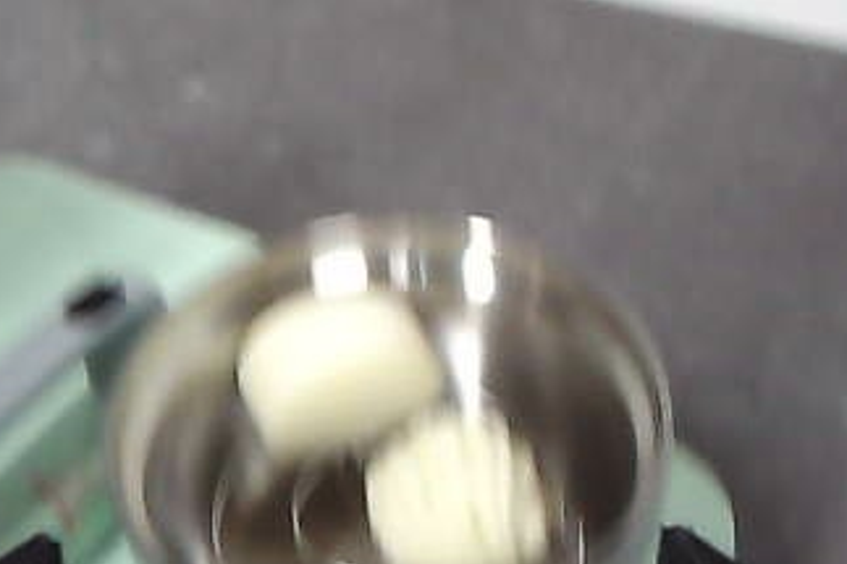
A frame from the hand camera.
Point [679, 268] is 0.0 inches above the table.
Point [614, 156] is 0.0 inches above the table.
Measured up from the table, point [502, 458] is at 4.7 inches.
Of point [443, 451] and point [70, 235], point [443, 451] is higher.
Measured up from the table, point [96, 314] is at 4.9 inches.
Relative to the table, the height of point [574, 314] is 5.4 inches.
